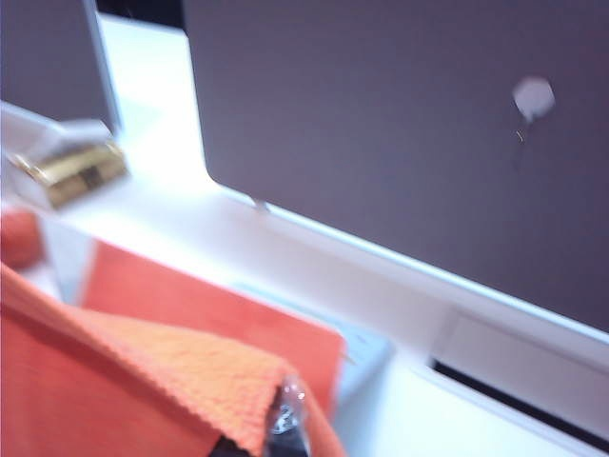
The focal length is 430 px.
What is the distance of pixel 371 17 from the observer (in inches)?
16.28

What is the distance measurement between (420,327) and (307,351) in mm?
312

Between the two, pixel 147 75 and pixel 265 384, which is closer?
pixel 265 384

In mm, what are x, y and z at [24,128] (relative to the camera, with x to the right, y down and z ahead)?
(-561, -194, 853)

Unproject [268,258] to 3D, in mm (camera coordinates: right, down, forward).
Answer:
(-55, 42, 572)

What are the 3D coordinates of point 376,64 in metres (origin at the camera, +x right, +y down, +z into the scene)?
(0.066, -0.163, 0.434)

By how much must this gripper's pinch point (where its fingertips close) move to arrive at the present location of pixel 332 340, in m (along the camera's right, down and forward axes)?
(0.019, 0.015, 0.105)

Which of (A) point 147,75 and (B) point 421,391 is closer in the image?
(B) point 421,391

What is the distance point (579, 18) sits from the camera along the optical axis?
329 mm

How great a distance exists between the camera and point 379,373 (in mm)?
437

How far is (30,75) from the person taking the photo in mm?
784

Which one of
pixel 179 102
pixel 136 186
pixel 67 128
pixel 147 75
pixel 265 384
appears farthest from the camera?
pixel 147 75

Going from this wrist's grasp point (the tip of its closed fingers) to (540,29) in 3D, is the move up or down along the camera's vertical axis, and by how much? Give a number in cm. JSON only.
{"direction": "up", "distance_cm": 19.5}

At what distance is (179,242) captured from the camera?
59.2 centimetres

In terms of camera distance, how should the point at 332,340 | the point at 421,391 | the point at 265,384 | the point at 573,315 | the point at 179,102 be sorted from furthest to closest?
1. the point at 179,102
2. the point at 573,315
3. the point at 421,391
4. the point at 332,340
5. the point at 265,384

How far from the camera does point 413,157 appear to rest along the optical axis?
0.468 meters

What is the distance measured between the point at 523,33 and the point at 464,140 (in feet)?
0.345

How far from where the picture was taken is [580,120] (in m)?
0.366

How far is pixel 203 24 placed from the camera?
521 mm

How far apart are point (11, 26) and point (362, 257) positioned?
71.6 centimetres

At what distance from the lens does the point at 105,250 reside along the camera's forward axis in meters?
0.252

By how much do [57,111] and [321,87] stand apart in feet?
1.891

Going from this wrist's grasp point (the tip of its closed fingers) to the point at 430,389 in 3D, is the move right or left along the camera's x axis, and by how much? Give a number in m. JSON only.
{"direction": "right", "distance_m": 0.127}

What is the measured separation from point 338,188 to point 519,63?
245 millimetres

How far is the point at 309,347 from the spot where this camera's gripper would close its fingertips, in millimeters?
111

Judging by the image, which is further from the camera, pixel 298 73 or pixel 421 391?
pixel 298 73

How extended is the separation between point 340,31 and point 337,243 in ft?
0.899
